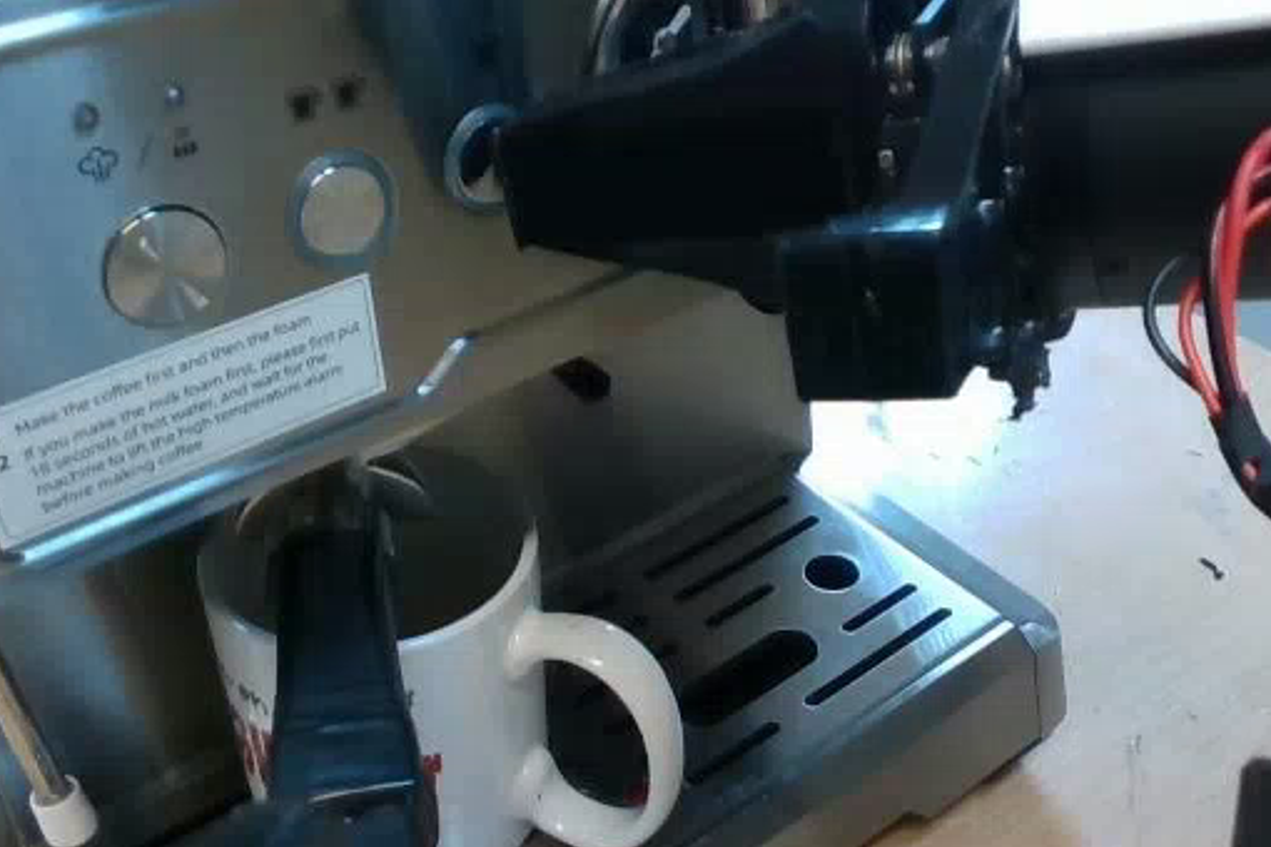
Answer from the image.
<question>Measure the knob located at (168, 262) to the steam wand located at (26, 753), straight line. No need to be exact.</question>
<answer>0.18 meters</answer>
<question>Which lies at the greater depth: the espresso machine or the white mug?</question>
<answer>The white mug</answer>
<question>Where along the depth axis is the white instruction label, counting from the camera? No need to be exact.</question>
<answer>0.24 meters</answer>
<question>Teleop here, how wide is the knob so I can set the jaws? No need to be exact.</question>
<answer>0.02 meters</answer>
